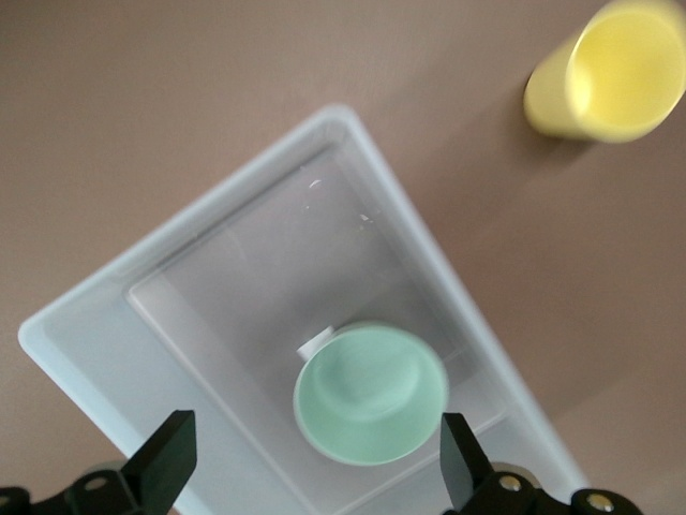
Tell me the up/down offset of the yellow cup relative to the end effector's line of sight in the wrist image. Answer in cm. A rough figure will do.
Up: 18 cm

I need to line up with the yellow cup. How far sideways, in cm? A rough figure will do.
Right: 20 cm

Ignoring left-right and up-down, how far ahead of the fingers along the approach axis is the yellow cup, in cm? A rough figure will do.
16 cm

